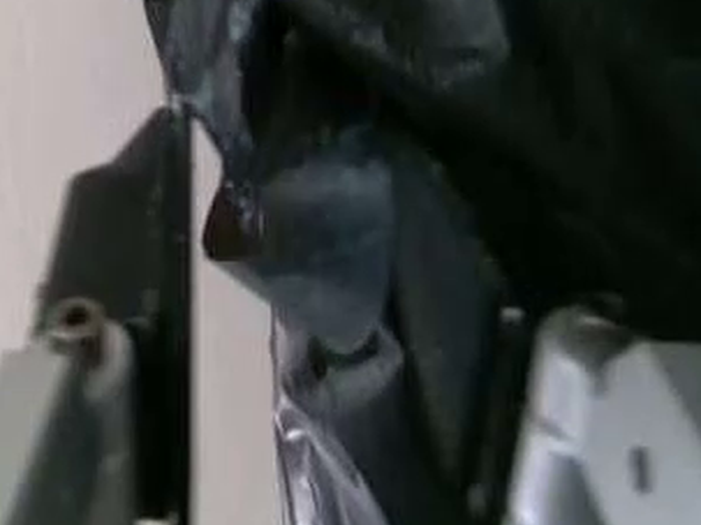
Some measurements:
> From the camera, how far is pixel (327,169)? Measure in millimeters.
126 mm
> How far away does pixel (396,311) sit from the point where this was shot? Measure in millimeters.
128 mm
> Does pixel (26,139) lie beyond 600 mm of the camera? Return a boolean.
false
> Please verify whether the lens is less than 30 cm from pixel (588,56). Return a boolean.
true
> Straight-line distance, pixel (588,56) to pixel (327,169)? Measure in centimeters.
4.4 cm
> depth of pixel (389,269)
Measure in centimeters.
12.7 cm
